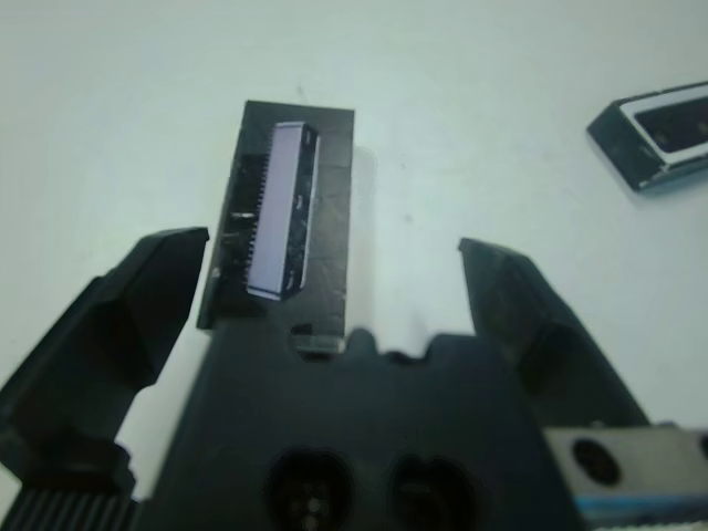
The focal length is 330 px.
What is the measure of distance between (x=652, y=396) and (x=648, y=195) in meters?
0.113

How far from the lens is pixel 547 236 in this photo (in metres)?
0.166

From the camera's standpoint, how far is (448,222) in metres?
0.167

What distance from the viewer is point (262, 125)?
0.152m

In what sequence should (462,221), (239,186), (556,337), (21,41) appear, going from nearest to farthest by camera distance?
1. (556,337)
2. (239,186)
3. (462,221)
4. (21,41)

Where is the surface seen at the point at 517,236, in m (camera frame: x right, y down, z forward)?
(0.091, -0.016, 0.166)

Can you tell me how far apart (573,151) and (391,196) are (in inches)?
4.54

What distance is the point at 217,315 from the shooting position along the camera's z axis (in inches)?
4.72

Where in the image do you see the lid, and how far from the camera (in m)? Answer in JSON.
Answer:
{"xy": [290, 211], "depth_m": 0.133}

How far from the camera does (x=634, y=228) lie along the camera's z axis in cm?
17.2

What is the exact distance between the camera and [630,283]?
0.160 meters

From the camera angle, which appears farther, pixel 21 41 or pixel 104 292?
pixel 21 41

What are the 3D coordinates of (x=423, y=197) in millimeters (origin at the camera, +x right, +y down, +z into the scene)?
(45, -37, 172)

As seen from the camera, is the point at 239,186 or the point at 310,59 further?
the point at 310,59

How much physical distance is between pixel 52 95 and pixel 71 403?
0.220 m

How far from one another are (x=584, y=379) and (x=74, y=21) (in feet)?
1.105

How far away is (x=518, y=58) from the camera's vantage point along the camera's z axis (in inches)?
8.60

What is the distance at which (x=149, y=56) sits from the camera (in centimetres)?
20.6
